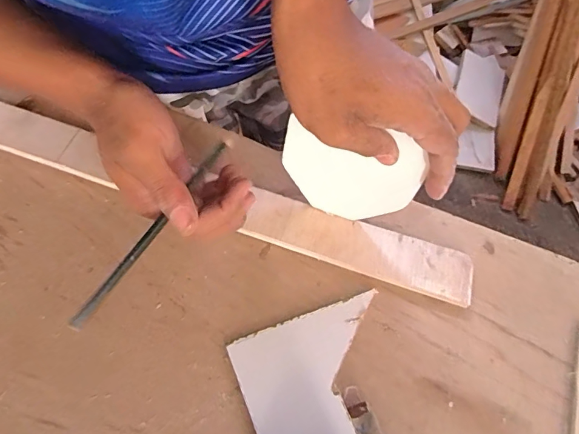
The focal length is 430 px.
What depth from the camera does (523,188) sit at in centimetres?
147.4

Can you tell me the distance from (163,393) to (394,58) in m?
0.27

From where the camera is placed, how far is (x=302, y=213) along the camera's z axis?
38.9cm

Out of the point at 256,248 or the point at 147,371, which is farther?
the point at 256,248

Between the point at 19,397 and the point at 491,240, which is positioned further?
the point at 491,240

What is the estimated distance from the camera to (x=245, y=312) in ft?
1.13

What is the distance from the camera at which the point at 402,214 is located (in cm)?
40.8

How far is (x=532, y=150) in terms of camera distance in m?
1.46

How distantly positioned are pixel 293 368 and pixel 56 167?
271 millimetres

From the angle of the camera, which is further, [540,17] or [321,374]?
[540,17]

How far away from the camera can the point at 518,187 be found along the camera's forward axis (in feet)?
4.83

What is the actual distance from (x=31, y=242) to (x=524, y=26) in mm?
1813

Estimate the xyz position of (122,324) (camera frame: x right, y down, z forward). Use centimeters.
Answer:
(-12.9, 8.3, 32.4)

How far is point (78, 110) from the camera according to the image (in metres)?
0.30

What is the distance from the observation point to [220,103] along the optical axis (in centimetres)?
45.8

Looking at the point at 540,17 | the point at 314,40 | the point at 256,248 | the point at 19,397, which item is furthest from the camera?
the point at 540,17

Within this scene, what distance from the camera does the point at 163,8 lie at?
26.1cm

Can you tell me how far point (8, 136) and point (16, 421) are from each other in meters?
0.25

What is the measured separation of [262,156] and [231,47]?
11.6 cm

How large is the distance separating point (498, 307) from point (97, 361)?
1.051 ft

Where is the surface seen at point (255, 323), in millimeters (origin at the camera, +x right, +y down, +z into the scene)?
(-27, 84, 339)

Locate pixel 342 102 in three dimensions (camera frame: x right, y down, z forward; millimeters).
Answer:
(30, -66, 252)

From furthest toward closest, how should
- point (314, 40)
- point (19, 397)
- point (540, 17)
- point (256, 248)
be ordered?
point (540, 17) > point (256, 248) > point (19, 397) > point (314, 40)
